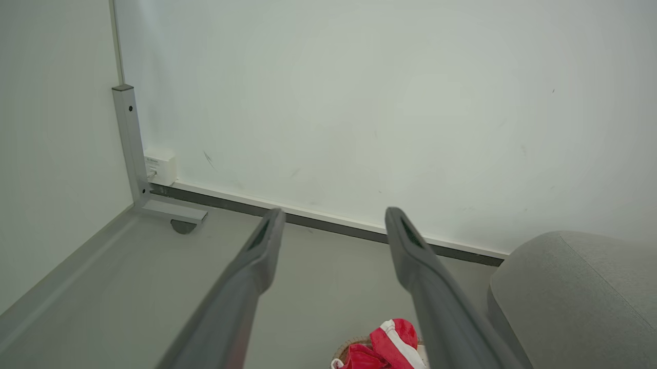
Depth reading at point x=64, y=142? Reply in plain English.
0.430 metres.
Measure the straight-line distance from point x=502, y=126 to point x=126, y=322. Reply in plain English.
About 1.009 metres, straight-line.
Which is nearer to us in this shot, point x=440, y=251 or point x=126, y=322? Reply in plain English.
Point x=126, y=322 is closest.
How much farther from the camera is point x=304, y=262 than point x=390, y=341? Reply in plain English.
0.330 metres, approximately.
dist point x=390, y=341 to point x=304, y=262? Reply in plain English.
I'd say 0.376 metres.
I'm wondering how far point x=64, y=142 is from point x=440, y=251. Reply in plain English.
I'd say 1.034 metres.
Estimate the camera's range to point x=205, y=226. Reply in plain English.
It's about 0.761 metres away.
